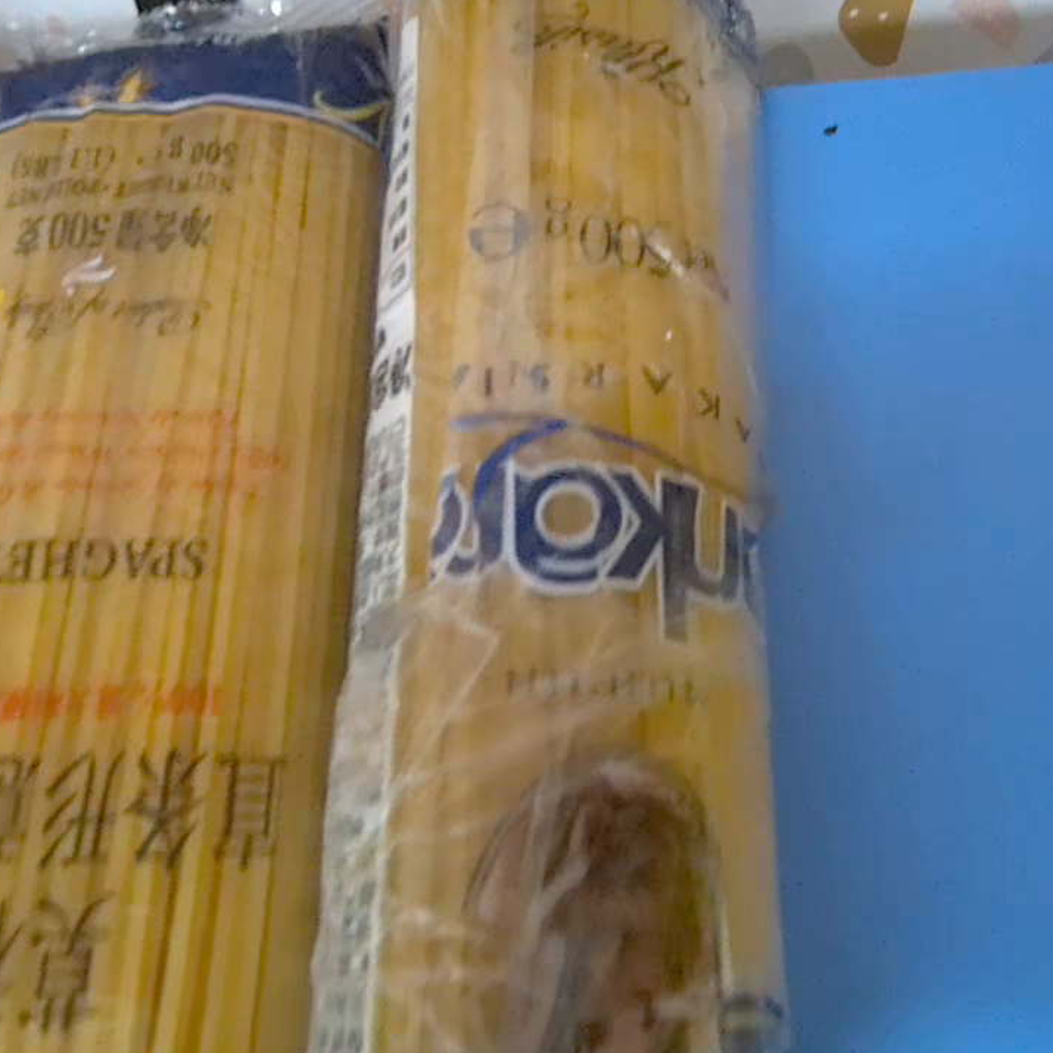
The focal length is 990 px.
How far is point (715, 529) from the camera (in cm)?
14.4
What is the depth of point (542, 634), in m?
0.131
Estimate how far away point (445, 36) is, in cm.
16.4
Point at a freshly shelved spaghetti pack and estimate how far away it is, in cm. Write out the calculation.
Location: (567, 367)
Endpoints: (353, 624), (761, 614)
Size in pixels = √((761 - 353)² + (624 - 614)²) = 408 px
True size ≈ 5.8 cm
Depth = focal length · true size / size in pixels = 990 · 5.8 / 408 = 14.1 cm
